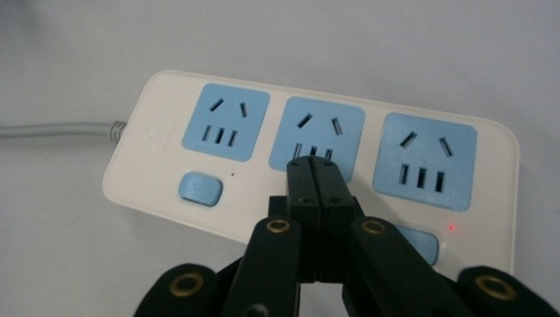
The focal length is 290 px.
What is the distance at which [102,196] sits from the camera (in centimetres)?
16.3

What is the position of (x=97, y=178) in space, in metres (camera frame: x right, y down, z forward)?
(-0.107, 0.012, 0.167)

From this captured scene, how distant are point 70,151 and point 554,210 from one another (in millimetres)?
254

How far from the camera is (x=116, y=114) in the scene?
18.0 cm

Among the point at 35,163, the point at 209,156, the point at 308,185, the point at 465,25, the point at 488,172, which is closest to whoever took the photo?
the point at 308,185

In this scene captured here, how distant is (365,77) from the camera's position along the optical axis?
0.16m

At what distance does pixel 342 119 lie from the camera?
0.391ft

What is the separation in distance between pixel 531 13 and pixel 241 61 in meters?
0.16

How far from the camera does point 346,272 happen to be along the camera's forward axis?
7.1cm

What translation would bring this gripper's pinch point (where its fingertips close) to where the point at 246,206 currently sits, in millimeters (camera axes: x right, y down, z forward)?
(-22, 13, 3)

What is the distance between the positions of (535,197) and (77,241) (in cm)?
22.6

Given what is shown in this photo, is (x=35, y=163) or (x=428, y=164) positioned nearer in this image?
(x=428, y=164)

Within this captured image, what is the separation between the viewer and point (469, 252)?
3.79 inches

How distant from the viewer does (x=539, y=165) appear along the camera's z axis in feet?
0.42

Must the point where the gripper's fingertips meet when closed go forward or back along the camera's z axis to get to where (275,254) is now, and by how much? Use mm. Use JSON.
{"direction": "back", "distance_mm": 53}

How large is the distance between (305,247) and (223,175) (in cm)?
5.8

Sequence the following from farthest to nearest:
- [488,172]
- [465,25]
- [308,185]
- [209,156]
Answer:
[465,25]
[209,156]
[488,172]
[308,185]

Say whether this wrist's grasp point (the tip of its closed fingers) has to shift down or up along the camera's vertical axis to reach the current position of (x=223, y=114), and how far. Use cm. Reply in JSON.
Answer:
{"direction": "up", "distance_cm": 2.7}

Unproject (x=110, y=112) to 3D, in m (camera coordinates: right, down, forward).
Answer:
(-0.107, -0.029, 0.181)

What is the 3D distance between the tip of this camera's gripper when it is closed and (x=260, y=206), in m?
0.02

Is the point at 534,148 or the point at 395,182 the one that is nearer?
the point at 395,182

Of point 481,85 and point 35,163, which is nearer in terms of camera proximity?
point 481,85

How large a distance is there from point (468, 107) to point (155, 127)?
6.00 inches

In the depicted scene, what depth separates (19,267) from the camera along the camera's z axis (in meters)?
0.16

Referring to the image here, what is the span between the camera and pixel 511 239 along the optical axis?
0.315 feet

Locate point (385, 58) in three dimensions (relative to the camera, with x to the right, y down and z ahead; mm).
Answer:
(58, -55, 158)

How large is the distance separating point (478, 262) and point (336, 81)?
0.11 metres
